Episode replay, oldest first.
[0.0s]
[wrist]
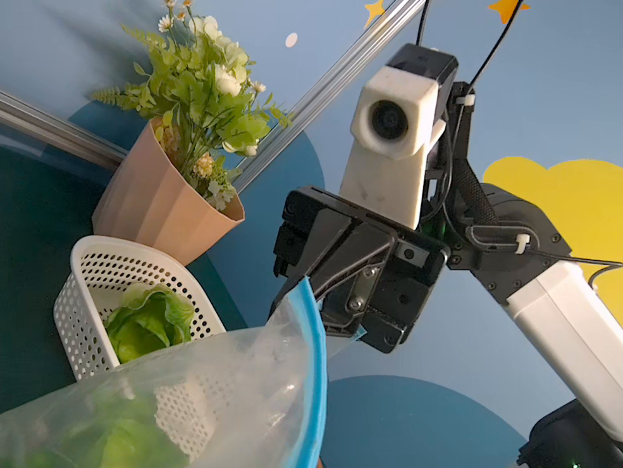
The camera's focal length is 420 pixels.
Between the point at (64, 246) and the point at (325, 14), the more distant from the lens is the point at (325, 14).
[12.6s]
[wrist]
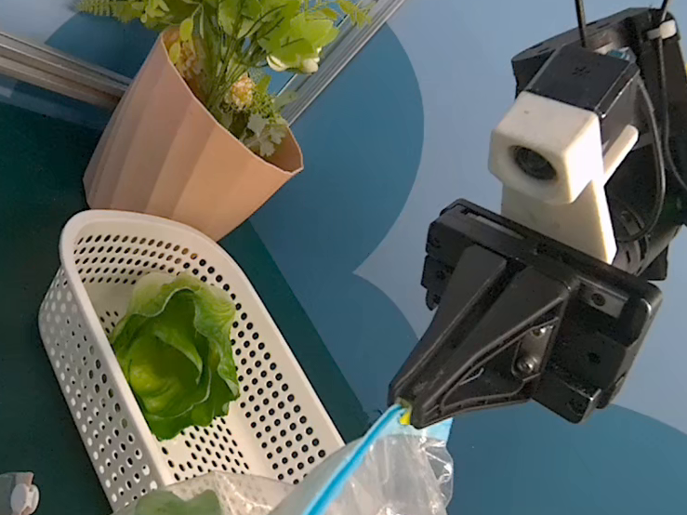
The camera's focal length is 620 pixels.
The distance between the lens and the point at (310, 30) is fifty-nine centimetres.
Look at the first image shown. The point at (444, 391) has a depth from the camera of seventy-nine centimetres.
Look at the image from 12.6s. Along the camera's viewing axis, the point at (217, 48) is sixty centimetres out.
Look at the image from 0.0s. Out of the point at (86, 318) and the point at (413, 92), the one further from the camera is the point at (86, 318).
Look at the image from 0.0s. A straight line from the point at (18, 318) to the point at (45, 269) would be nine centimetres long.
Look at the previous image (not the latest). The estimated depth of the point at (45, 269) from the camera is forty-eight centimetres.
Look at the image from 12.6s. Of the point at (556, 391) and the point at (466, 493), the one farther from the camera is the point at (466, 493).
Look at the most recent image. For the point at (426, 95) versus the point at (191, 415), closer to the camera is the point at (191, 415).
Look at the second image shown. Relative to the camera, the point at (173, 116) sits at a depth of fifty-six centimetres.
